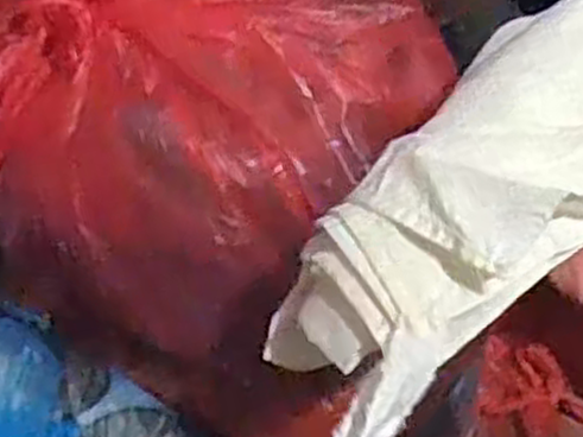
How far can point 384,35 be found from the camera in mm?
545

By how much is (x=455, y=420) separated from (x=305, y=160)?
31.0 centimetres

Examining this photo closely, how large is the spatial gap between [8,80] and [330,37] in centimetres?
17.7

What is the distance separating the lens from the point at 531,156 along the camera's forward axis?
0.39 meters

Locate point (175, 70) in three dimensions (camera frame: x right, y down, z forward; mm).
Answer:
(-60, -78, 519)

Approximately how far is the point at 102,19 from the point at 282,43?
9.5cm

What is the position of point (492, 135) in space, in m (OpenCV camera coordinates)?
(0.084, -0.035, 0.392)

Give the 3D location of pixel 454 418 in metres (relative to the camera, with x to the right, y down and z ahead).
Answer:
(0.128, 0.157, 0.724)

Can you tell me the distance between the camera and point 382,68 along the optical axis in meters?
0.54

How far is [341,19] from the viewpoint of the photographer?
53.5 centimetres

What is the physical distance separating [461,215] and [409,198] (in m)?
0.03

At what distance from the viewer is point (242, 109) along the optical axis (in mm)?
517

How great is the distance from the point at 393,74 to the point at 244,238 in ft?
0.45

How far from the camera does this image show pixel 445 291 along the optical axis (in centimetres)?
36.3

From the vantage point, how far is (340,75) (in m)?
0.53

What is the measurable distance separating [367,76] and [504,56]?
0.433 feet

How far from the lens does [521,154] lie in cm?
39.0

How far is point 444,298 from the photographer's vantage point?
36.2 cm
